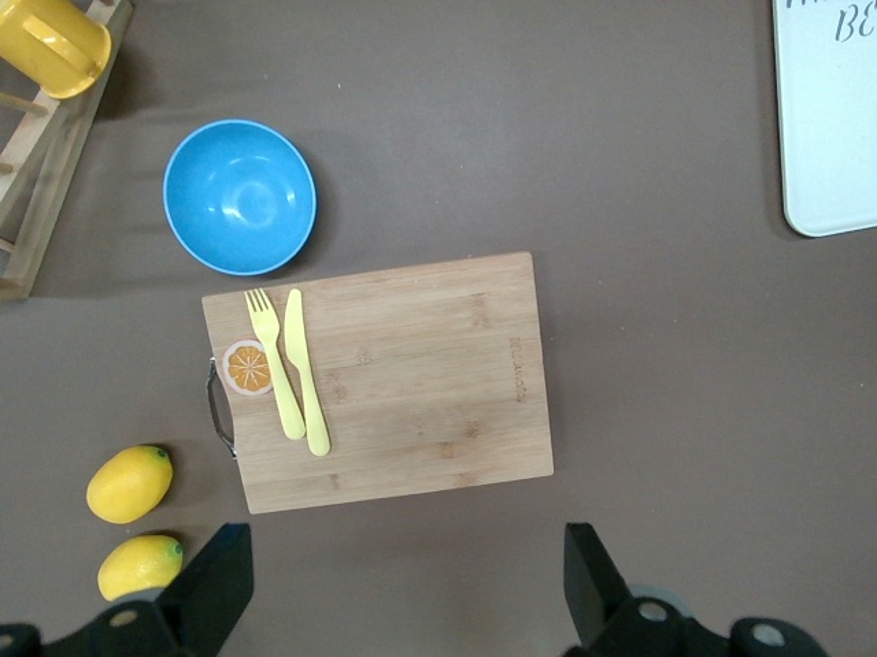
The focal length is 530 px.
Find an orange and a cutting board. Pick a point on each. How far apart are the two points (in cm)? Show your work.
Orange: pixel (244, 362), depth ≈ 53.0 cm
Cutting board: pixel (428, 349), depth ≈ 53.4 cm
Gap in the image plane ≈ 18.4 cm
Depth gap = 53.4 − 53.0 = 0.4 cm
Distance = √(gap in the image plane² + depth gap²) = √(18.4² + 0.4²) = 18.4 cm
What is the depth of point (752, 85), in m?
0.51
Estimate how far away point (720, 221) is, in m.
0.53
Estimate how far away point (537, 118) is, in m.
0.51
